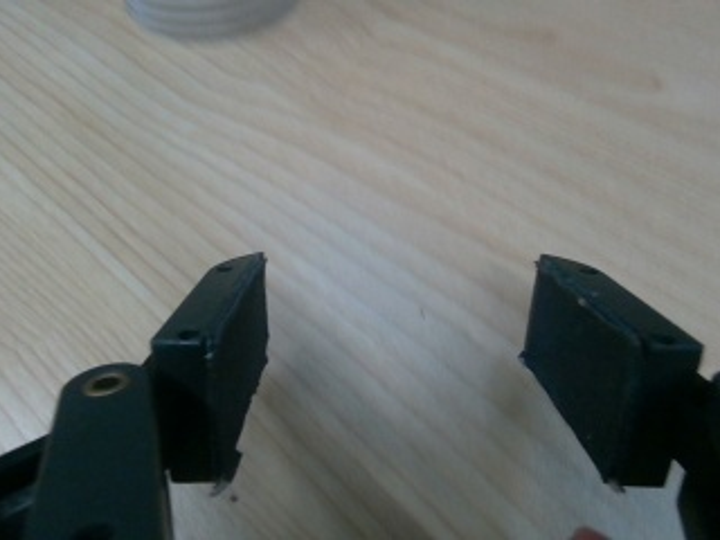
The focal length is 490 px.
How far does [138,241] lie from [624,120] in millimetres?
158

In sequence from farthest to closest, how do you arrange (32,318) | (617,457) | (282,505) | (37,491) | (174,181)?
(174,181) → (32,318) → (282,505) → (617,457) → (37,491)

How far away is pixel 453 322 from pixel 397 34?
0.124m

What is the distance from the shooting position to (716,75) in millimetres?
179

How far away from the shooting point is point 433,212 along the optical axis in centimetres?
14.0

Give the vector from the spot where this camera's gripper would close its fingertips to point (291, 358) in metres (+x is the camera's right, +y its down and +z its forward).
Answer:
(-0.023, 0.014, 0.002)

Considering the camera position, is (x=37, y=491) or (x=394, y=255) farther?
(x=394, y=255)

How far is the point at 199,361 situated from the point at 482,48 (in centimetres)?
16.7

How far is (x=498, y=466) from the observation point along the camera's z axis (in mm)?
103

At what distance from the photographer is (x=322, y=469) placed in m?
0.101

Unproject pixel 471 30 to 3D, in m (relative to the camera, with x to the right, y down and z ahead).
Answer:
(0.044, -0.094, 0.192)

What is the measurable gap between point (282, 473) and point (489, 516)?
0.042 meters

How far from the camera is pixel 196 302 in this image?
0.252ft

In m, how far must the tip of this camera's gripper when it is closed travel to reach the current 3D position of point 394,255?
0.022

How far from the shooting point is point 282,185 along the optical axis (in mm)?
144

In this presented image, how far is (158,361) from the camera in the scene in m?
0.067

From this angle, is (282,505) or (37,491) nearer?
(37,491)

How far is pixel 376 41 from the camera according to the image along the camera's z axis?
0.186 metres

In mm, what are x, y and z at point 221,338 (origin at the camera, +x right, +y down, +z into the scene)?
(-20, 10, 69)

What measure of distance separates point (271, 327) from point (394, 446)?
4.0cm

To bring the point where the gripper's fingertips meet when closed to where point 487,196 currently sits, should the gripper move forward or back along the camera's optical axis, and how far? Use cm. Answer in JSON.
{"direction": "forward", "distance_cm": 3.1}

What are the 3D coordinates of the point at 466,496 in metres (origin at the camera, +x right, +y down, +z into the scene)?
(0.022, 0.046, 0.099)

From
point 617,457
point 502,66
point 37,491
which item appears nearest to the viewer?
point 37,491

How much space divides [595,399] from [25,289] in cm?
13.2

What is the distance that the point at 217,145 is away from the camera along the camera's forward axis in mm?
153

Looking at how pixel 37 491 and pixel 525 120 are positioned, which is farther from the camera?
pixel 525 120

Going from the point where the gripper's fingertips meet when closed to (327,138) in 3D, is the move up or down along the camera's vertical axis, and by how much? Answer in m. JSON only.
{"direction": "up", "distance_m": 0.048}
